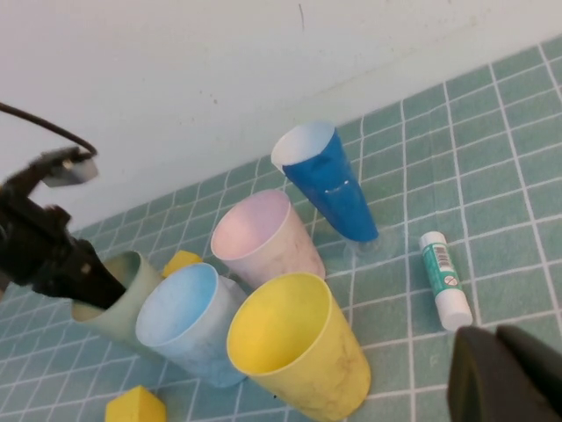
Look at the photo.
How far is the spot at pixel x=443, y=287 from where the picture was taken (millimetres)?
about 395 millimetres
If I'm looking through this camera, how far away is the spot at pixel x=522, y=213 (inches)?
about 17.0 inches
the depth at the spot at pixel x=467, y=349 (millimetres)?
about 103 millimetres
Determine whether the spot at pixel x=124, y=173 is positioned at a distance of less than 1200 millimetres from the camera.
yes
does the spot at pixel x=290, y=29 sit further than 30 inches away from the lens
no
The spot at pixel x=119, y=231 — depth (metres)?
about 0.785 metres
